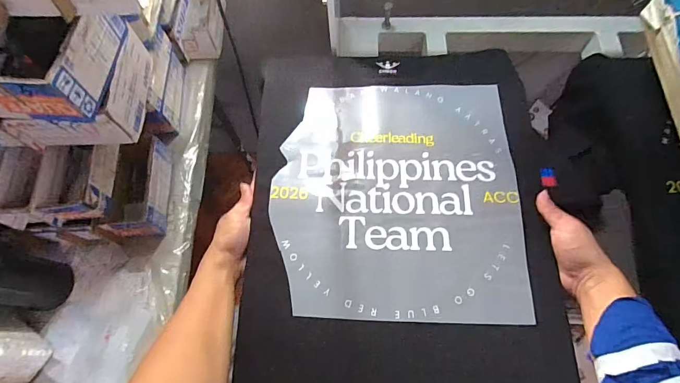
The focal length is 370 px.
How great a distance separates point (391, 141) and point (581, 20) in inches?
22.65

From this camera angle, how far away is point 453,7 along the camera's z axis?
77.8 cm

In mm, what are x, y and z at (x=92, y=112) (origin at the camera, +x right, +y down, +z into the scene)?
(-303, -97, 457)

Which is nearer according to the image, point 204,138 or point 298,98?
point 298,98

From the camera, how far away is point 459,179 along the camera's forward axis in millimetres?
537

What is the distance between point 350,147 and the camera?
0.560 meters

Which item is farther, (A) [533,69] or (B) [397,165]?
(A) [533,69]

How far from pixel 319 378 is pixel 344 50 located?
0.614m

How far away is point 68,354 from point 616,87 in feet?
3.283

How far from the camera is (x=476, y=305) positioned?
0.474 meters

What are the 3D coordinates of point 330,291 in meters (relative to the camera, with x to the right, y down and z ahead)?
(-0.012, 0.131, 0.489)

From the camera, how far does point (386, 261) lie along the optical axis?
0.499 meters

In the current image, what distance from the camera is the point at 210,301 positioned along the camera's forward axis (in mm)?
440

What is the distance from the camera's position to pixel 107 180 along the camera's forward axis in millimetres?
587

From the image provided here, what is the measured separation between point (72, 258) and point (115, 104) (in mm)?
326

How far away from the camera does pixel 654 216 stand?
22.50 inches

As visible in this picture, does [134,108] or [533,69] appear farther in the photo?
[533,69]

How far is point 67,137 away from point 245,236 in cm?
28.5

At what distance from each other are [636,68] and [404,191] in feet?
1.453

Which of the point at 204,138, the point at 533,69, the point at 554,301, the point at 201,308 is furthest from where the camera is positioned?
the point at 533,69

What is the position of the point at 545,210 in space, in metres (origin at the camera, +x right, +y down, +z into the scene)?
(0.270, 0.025, 0.492)

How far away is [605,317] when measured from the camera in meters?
0.408

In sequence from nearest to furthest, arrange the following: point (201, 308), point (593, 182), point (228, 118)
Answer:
point (201, 308), point (593, 182), point (228, 118)
